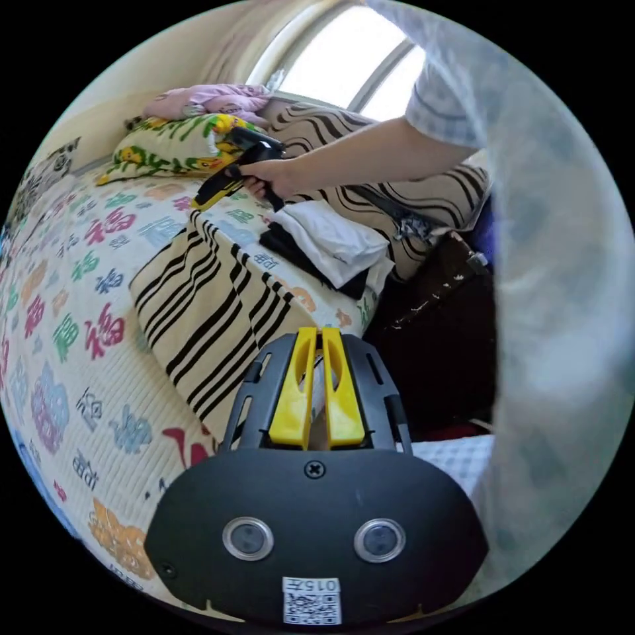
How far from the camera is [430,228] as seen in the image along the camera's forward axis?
2.059 ft

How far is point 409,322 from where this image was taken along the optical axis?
1.715ft

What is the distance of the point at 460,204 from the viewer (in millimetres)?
469

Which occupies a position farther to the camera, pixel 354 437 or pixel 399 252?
pixel 399 252

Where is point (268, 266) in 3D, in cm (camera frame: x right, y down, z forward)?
(-14.0, -15.3, 46.2)

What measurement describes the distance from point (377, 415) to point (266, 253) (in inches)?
20.21

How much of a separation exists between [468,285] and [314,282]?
1.368 feet

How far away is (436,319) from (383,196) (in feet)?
1.663

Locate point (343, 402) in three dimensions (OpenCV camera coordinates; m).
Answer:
(0.009, 0.032, 0.073)

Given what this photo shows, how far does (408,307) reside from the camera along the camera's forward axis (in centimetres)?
54.6

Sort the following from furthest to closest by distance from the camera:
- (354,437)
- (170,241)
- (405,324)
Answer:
(405,324) → (170,241) → (354,437)

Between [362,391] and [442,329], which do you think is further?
[442,329]

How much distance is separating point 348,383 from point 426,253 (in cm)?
76.1

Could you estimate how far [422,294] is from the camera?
0.518 metres

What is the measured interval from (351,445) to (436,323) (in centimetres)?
51.8

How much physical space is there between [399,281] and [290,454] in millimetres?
765

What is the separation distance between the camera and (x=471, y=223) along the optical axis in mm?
497

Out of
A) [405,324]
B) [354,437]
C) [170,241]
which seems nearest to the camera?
[354,437]

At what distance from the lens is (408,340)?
1.743 feet

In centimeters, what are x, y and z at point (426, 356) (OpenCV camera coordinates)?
(32.4, 9.7, 51.3)

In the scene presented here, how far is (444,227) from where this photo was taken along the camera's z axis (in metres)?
0.554

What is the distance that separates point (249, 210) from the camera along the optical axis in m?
0.587

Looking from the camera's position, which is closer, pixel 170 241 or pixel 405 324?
pixel 170 241
